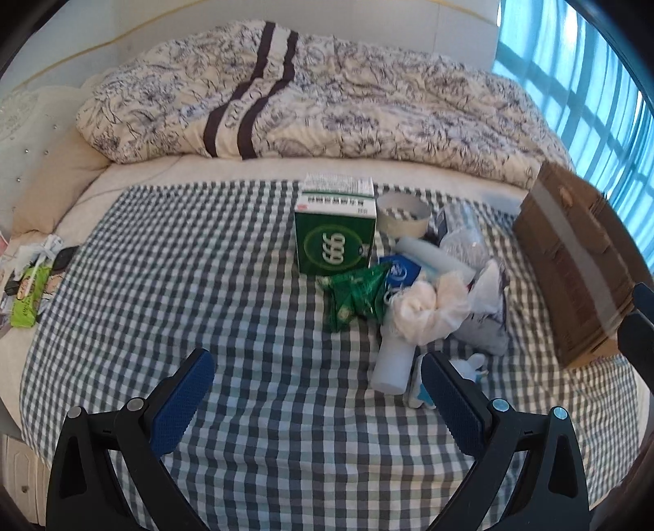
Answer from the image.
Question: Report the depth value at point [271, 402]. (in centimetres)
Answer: 20.8 cm, roughly.

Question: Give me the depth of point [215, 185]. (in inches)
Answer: That's 15.8 in.

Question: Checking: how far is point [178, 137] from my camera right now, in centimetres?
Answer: That's 45.3 cm.

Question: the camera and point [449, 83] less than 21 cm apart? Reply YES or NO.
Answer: NO

